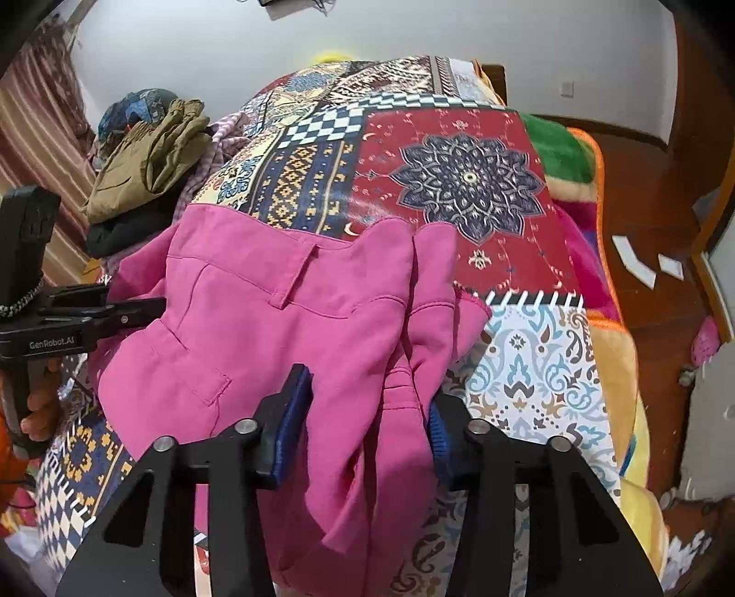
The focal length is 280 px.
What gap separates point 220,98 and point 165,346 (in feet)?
5.85

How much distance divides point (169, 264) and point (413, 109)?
274 mm

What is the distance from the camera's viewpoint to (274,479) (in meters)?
0.06

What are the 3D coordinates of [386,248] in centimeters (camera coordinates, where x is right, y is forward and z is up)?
(1.3, 13.2, 2.6)

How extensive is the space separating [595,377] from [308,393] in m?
0.14

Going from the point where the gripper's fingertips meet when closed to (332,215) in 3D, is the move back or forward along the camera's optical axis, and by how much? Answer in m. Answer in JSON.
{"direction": "forward", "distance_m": 0.072}

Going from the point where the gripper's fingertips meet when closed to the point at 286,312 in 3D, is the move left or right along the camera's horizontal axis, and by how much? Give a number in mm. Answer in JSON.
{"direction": "left", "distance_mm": 37}

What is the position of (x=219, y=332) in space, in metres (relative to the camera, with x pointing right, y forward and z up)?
(-0.071, 0.131, -0.014)

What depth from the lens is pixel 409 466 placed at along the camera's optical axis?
0.08m

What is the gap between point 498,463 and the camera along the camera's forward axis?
61 mm

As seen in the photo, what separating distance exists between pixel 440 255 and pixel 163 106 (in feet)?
6.18

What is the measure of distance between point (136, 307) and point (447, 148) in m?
0.27

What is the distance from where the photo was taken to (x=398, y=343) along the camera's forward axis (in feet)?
0.36

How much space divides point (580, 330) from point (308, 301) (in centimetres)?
15.0

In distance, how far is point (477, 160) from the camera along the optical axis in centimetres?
20.0

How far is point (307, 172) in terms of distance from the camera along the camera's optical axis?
0.738ft

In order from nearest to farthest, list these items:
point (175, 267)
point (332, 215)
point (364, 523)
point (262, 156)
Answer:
point (364, 523) → point (175, 267) → point (332, 215) → point (262, 156)

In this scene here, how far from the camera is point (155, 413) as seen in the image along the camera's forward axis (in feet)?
0.36

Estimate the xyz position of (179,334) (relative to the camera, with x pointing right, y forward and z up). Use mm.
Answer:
(-103, 138, -17)

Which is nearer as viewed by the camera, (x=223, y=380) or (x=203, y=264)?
(x=223, y=380)

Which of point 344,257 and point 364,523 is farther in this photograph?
point 344,257

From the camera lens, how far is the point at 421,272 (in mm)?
122

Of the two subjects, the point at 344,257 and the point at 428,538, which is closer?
the point at 428,538

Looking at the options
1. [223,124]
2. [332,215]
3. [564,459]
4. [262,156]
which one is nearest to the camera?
[564,459]

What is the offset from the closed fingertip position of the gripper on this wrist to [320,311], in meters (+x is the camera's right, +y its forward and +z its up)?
(-0.020, 0.004, 0.033)

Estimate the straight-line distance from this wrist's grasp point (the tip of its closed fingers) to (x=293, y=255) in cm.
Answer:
7.5

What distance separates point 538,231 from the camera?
16.7 centimetres
